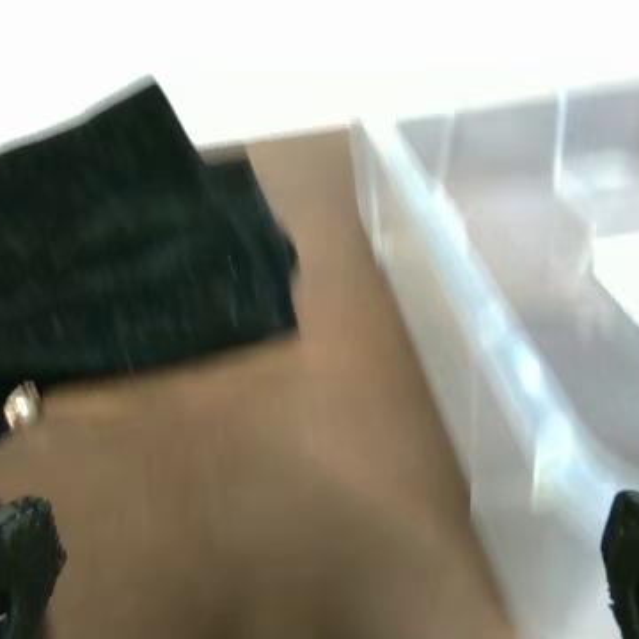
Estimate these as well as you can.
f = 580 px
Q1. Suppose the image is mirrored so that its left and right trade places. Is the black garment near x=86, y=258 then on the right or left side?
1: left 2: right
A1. 2: right

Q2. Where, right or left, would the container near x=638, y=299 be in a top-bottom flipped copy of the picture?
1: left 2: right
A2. 2: right

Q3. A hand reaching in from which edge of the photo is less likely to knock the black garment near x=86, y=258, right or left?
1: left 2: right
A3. 2: right

